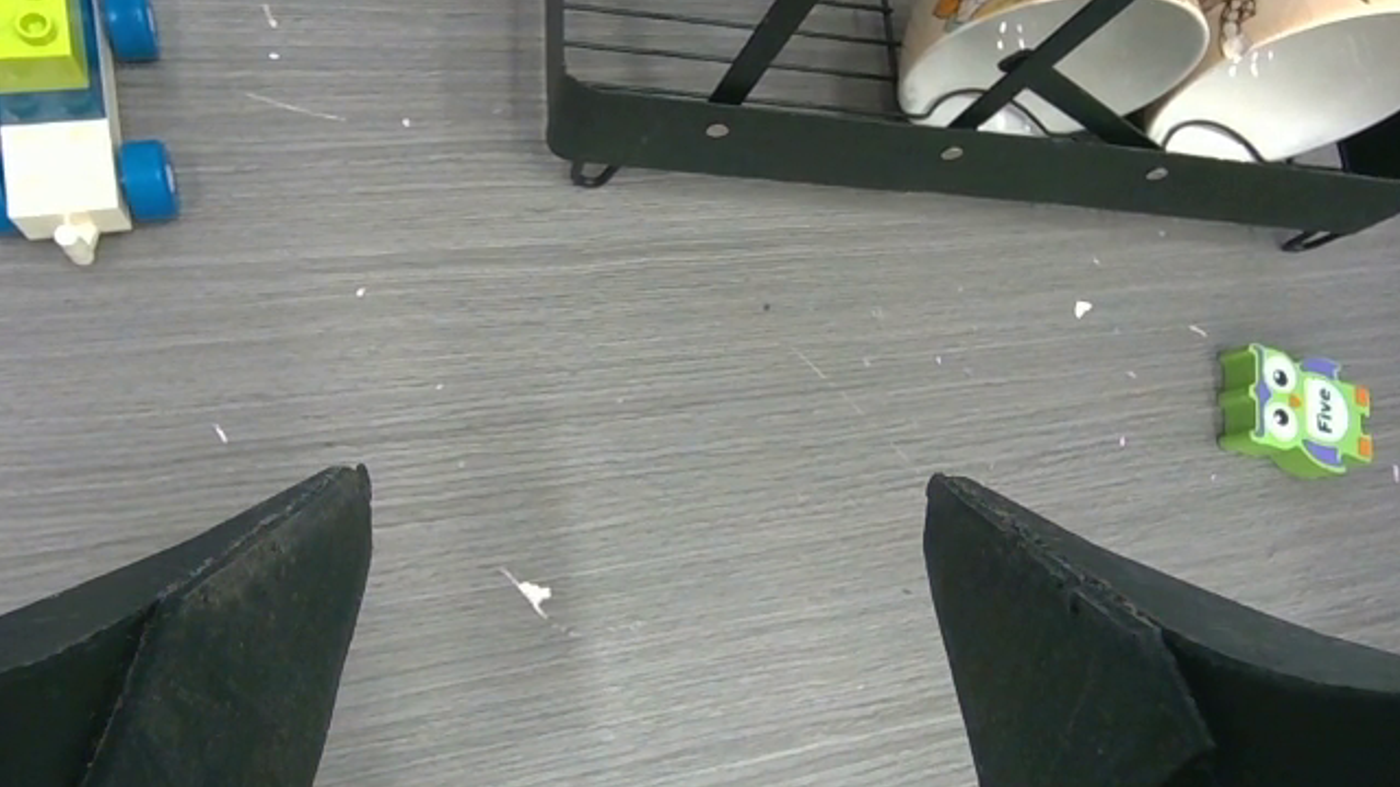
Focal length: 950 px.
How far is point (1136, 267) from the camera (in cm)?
44.7
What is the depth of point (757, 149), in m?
0.356
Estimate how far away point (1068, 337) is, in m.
0.426
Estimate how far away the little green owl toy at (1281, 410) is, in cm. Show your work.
True size ≈ 7.0 cm
Edges: (1219, 397), (1366, 429)
Size in the image = sqrt((1366 - 1219)^2 + (429 - 397)^2) = 150 px
Distance from the camera = focal length * true size / size in the image = 950 * 7.0 / 150 = 44.3 cm
